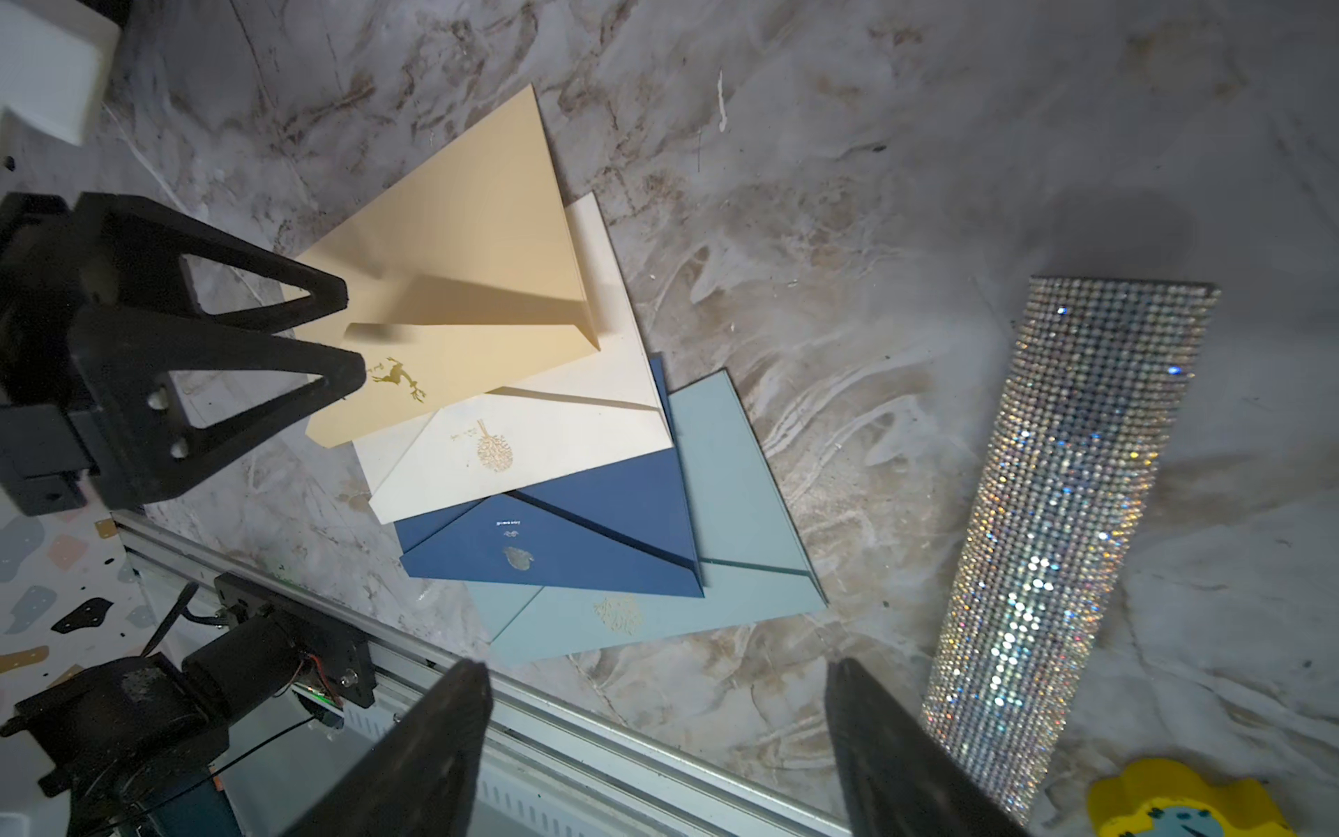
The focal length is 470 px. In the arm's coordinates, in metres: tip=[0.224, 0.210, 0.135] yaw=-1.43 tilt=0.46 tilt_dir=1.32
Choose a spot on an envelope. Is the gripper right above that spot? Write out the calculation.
Envelope: at (467, 312)
Where the gripper would land: (782, 463)
Gap right in the picture: about -0.165 m
Gap up in the picture: about 0.054 m
Picture right, in the arm's axes = (cos(yaw), sin(yaw)) = (cos(-1.43), sin(-1.43)) = (0.140, -0.990)
Picture up, in the arm's axes = (-sin(yaw), cos(yaw)) = (0.990, 0.140)
Move = gap right * picture right + gap up * picture up = -0.165 * (0.140, -0.990) + 0.054 * (0.990, 0.140) = (0.030, 0.171) m
Goal = tip + move = (0.224, 0.210) + (0.030, 0.171) = (0.254, 0.381) m
Length of the move = sqrt(0.030^2 + 0.171^2) = 0.174 m
Lined up (within 0.02 m)? 0.174 >= 0.02, so no
